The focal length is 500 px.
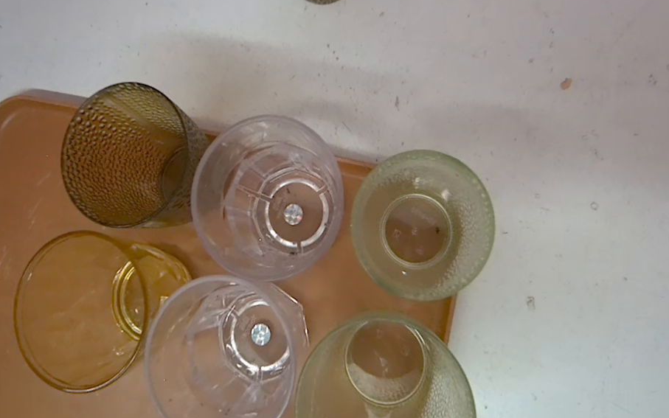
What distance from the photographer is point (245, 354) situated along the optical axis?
0.337 meters

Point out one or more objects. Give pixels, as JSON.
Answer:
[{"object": "glasses", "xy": [225, 357]}]

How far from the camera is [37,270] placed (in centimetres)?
27.6

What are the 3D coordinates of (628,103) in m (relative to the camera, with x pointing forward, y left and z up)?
(0.331, -0.187, 0.064)

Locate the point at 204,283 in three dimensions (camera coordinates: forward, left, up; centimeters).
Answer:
(26.3, 7.1, -3.7)

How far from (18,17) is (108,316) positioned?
256 millimetres

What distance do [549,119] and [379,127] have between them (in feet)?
0.364

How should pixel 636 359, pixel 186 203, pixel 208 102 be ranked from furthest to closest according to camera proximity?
pixel 208 102 → pixel 636 359 → pixel 186 203

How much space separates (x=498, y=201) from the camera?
336 mm

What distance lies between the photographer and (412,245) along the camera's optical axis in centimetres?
33.5

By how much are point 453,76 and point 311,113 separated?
101 mm

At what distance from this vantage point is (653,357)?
0.318m

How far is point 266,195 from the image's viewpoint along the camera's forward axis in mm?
342

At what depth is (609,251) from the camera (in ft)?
1.067

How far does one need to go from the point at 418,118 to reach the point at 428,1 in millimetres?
80

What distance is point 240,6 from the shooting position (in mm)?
372

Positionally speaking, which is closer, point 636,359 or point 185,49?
point 636,359
